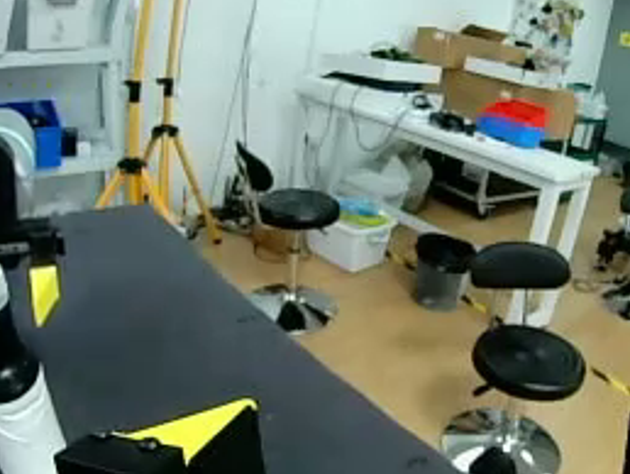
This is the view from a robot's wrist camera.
Q: Depth ordering question: the spot at pixel [37, 284] in front of the spot at pixel [428, 1] relative to the camera?
A: yes
Q: Estimate the distance between the camera and the spot at pixel [521, 460]. Tell me briefly.
A: 1.32 meters.
Q: Checking: how far is the spot at pixel [404, 10] from my camera right now? Tell me briefly.
A: It's roughly 3.08 meters from the lens.
Q: How far is the spot at pixel [67, 111] from me, looking through this camera? Tell me briefly.
A: 2.17 meters or so.
Q: Checking: how far is the spot at pixel [167, 125] from my camera right now? Tell me briefly.
A: I'd say 2.13 meters.
Q: distance camera the spot at pixel [54, 81]
Tell me briefly.
A: About 2.09 meters.
Q: Quick check: how far is the spot at pixel [404, 10] from the spot at pixel [37, 284]? Tell me briefly.
A: I get 3.21 meters.
